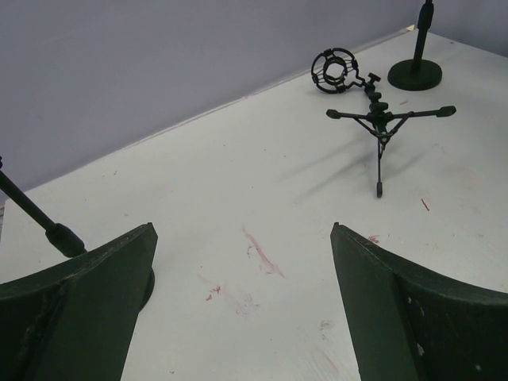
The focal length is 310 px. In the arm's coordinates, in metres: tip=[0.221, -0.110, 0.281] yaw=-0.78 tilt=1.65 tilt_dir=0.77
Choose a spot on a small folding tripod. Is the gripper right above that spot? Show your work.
Small folding tripod: at (378, 117)
Going straight down, the gripper lands at: (291, 380)
Gap right in the picture ≈ 0.174 m
Gap up in the picture ≈ 0.339 m
Picture right, in the arm's axes = (cos(yaw), sin(yaw)) = (cos(-0.78), sin(-0.78)) = (0.711, -0.703)
Picture up, in the arm's axes = (-sin(yaw), cos(yaw)) = (0.703, 0.711)
Move = gap right · picture right + gap up · picture up = 0.174 · (0.711, -0.703) + 0.339 · (0.703, 0.711) = (0.362, 0.119) m
Target = tip + move = (0.221, -0.110) + (0.362, 0.119) = (0.583, 0.009) m
Distance to move = √(0.362² + 0.119²) = 0.381 m
Lined up (within 0.02 m)? 0.381 ≥ 0.02, so no
